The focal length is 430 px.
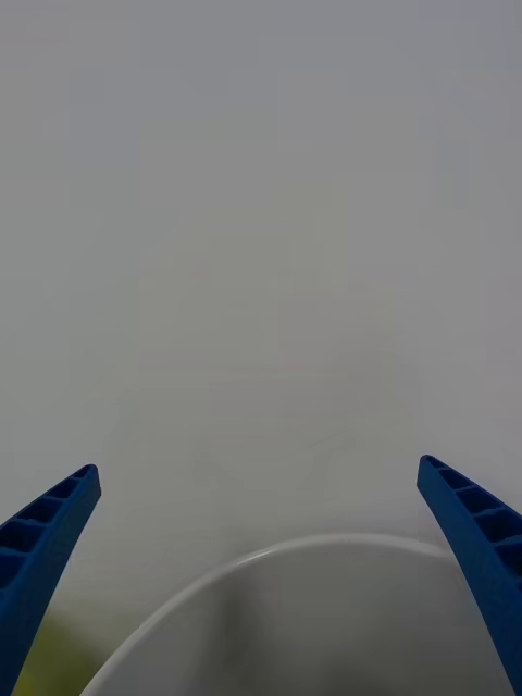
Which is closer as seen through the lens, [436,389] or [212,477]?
[436,389]

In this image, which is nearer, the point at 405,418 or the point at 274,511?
the point at 405,418

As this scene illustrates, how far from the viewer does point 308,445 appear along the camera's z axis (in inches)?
8.36

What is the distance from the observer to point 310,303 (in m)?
0.200

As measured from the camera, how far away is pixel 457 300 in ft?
0.624

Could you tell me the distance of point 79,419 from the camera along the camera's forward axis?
22.5 centimetres

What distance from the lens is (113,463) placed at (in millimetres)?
227

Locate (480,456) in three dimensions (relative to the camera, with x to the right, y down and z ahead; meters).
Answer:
(0.108, 0.052, 0.207)

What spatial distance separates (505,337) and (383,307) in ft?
0.185

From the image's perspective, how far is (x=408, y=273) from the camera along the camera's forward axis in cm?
19.1

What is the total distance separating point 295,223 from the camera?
0.196 m

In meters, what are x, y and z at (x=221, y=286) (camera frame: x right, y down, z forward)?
(-0.018, -0.030, 0.204)

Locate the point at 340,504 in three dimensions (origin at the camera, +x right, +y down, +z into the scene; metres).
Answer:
(0.042, 0.081, 0.221)

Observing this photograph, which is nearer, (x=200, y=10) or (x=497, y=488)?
(x=200, y=10)

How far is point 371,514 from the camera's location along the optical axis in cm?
22.1

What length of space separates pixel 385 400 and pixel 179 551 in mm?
143

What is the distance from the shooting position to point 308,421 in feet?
0.686

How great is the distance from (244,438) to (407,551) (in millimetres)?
93

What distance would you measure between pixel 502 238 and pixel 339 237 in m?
0.071

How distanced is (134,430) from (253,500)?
73 millimetres

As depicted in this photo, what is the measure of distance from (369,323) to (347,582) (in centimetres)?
12.8
